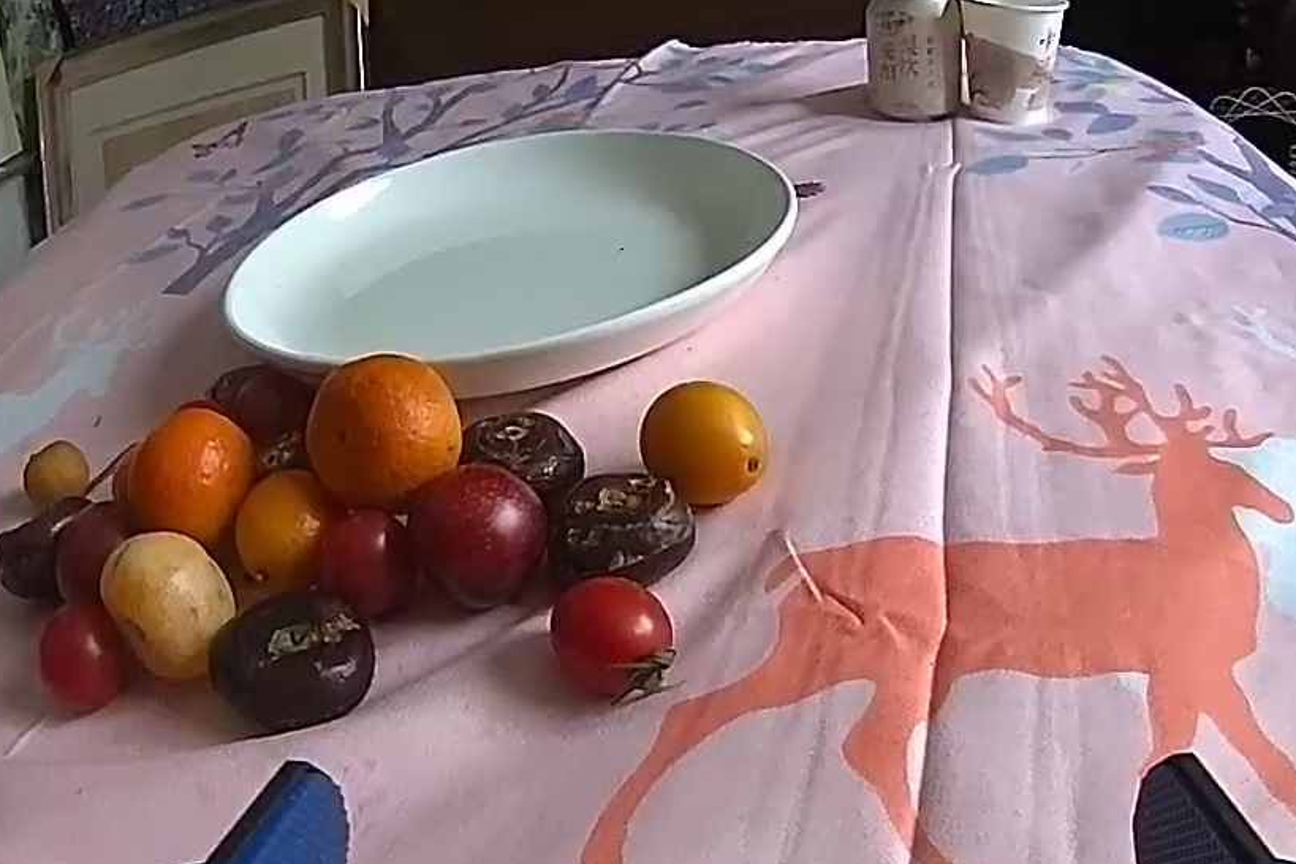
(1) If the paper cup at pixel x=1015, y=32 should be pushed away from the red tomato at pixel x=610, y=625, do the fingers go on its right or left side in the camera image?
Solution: left
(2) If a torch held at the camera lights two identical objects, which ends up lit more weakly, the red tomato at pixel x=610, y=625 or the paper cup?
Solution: the paper cup
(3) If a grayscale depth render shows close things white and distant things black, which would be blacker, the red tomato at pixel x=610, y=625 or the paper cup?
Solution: the paper cup
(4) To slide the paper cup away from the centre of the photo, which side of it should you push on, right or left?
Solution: left
